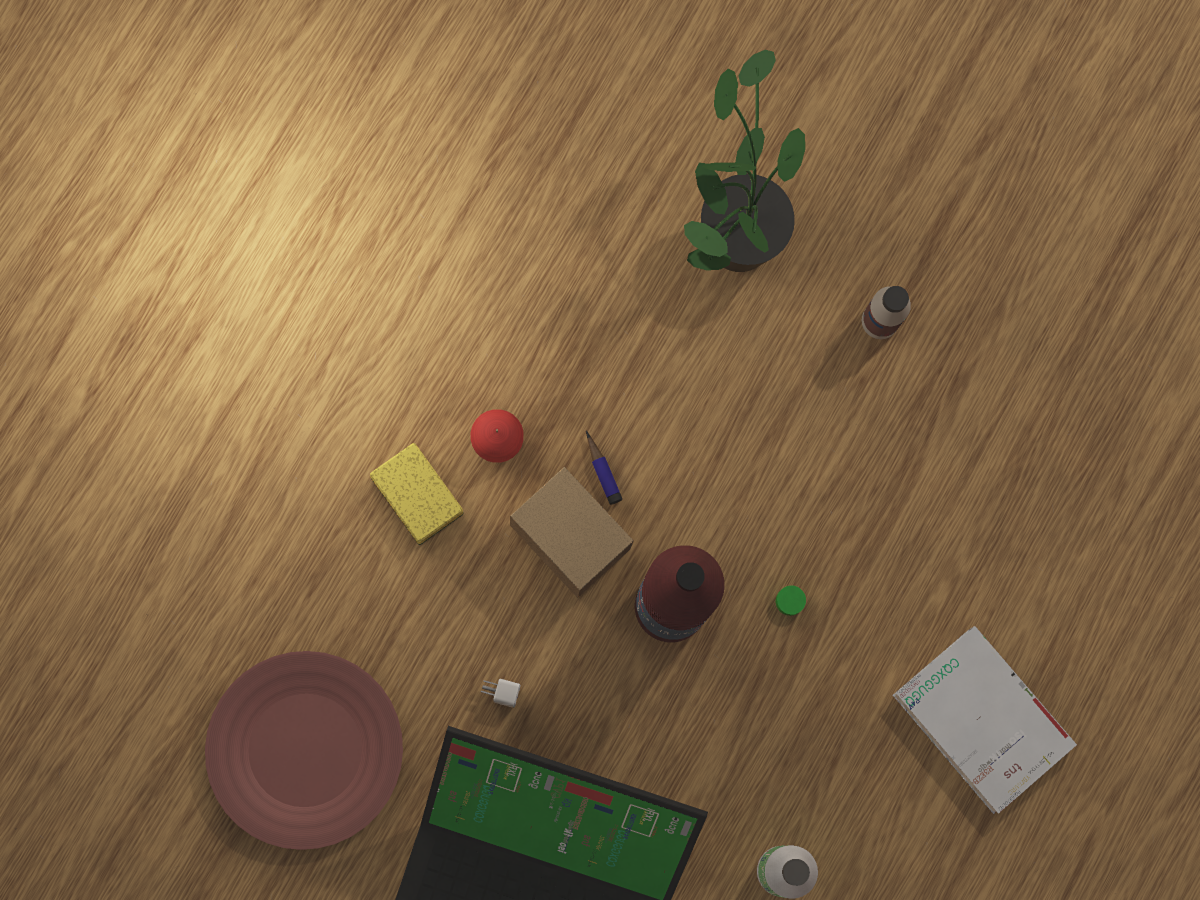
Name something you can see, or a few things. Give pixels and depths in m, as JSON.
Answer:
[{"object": "bottle", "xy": [787, 871], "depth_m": 2.600}, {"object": "sponge", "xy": [416, 493], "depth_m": 2.772}]

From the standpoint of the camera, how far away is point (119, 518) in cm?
278.1

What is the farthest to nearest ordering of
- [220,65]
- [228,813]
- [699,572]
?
[220,65] > [228,813] > [699,572]

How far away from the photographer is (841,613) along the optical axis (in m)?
2.795

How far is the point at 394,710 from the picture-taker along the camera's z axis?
273.5 centimetres

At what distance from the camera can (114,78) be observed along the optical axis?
9.434ft

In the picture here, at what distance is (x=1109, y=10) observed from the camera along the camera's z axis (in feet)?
9.655

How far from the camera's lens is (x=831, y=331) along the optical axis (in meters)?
2.856

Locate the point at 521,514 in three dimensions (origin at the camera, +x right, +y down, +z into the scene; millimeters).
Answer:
(-93, 76, 2717)

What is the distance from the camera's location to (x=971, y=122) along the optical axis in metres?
2.910

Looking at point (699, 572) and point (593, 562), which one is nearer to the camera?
point (699, 572)

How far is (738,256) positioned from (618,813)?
67.8 centimetres

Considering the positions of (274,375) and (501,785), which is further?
(274,375)

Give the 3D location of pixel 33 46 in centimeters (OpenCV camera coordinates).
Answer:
(-71.0, -50.5, 287.9)

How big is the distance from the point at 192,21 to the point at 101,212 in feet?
0.888

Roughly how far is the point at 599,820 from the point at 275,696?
424 millimetres

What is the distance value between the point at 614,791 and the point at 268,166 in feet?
2.943

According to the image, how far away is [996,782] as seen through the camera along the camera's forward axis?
8.984 ft
